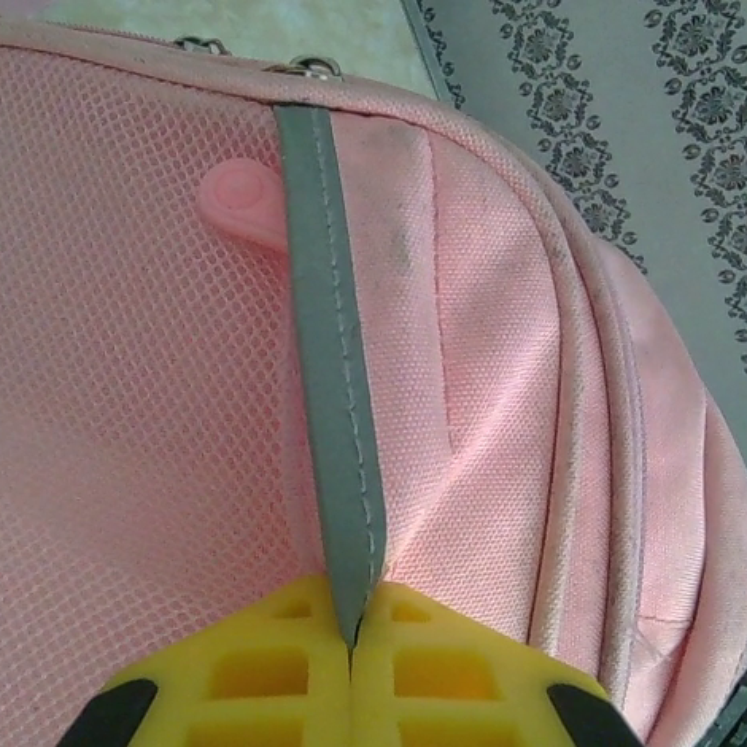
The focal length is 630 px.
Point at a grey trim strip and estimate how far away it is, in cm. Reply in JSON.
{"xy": [331, 350], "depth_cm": 8.4}
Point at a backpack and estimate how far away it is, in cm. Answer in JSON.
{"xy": [80, 461], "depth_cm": 10.4}
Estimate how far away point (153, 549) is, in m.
0.103
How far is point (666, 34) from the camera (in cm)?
53.5
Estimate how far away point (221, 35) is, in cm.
47.6
